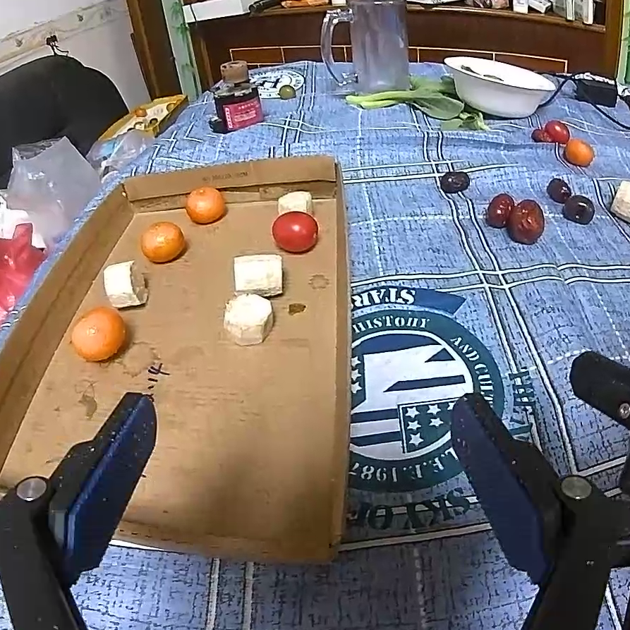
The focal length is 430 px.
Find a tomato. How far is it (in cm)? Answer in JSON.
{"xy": [296, 228], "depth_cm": 30.4}
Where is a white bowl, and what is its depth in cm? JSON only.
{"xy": [500, 88], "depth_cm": 44.0}
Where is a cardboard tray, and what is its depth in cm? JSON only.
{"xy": [245, 474], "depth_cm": 19.2}
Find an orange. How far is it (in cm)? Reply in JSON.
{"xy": [100, 331], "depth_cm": 23.8}
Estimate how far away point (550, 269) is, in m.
0.275
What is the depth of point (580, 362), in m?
0.138
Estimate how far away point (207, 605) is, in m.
0.142
